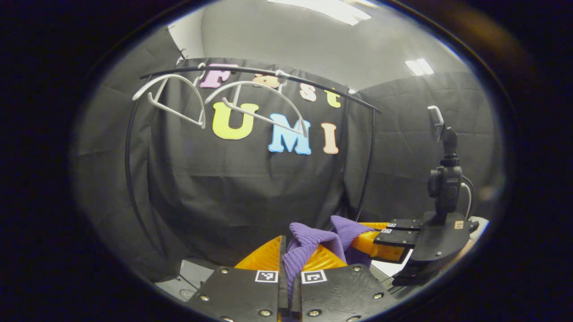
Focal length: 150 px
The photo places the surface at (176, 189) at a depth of 28.8 inches.
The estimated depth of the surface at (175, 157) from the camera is 29.5 inches.
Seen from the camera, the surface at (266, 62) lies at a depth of 41.4 inches.
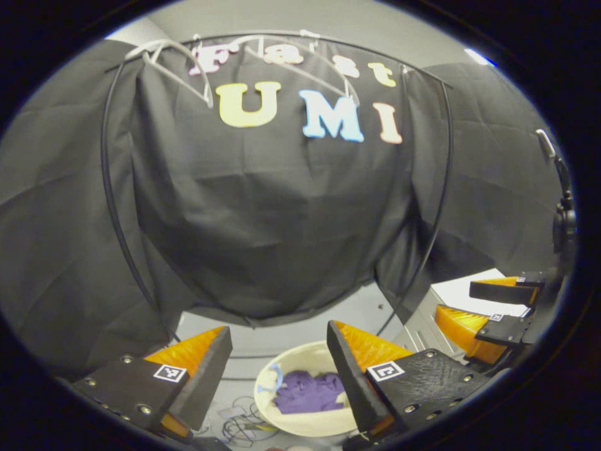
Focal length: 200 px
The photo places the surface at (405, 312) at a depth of 52.9 inches.
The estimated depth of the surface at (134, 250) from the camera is 30.7 inches.
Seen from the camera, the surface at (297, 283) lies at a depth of 47.8 inches.
